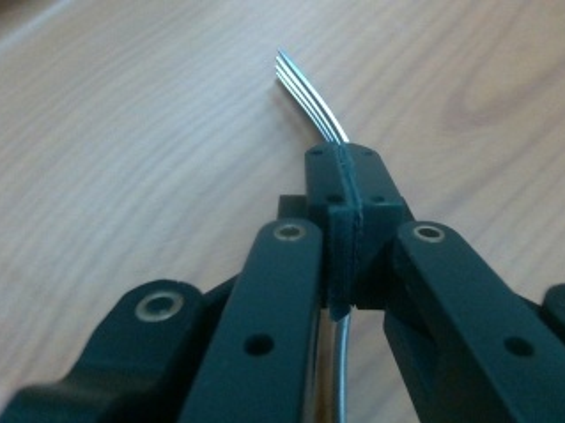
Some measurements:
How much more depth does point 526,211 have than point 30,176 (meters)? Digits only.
0.022
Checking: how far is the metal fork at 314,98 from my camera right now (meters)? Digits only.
0.125
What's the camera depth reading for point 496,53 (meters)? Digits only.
0.140
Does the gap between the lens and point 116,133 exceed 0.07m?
Yes.
